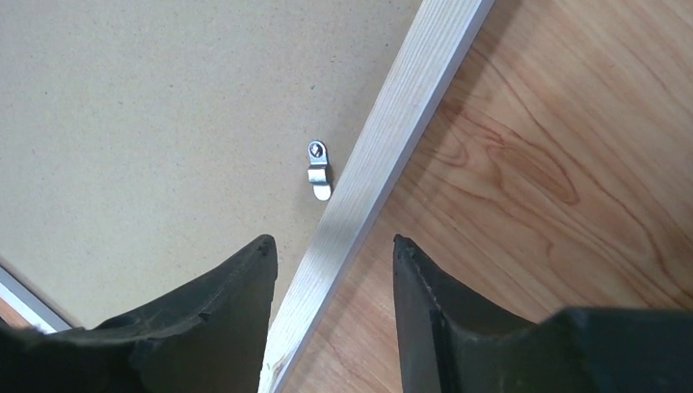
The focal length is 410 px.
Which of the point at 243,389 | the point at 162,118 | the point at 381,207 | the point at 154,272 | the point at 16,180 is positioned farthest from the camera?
the point at 16,180

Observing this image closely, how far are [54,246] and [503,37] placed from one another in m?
0.282

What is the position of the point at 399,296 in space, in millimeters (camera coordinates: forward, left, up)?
(120, -16, -29)

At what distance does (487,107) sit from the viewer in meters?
0.137

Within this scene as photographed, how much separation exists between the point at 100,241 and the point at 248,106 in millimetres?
141

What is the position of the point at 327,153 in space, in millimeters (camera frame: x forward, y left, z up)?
(161, 7, 17)

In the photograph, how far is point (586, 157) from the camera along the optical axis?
130 millimetres

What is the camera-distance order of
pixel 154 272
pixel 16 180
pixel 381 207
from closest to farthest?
pixel 381 207 → pixel 154 272 → pixel 16 180

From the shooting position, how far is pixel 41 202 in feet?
0.827

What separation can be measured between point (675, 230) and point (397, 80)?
0.097 metres

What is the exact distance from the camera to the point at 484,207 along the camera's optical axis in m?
0.148

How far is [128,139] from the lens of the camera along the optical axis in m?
0.203

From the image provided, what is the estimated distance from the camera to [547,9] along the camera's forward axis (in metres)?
0.121

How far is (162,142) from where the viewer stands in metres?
0.193

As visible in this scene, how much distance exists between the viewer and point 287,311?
0.604 ft

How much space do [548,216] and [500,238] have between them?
18 millimetres

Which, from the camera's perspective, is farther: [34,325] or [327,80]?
[34,325]

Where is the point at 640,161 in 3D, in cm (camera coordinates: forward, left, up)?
(12.4, -8.9, 1.0)

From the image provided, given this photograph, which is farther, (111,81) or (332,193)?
(111,81)

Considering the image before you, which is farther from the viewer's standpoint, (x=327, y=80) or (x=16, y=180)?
(x=16, y=180)

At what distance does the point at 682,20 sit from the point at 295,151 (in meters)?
0.127

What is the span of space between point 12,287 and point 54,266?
51 millimetres

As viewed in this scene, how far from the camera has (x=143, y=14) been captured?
0.571 feet
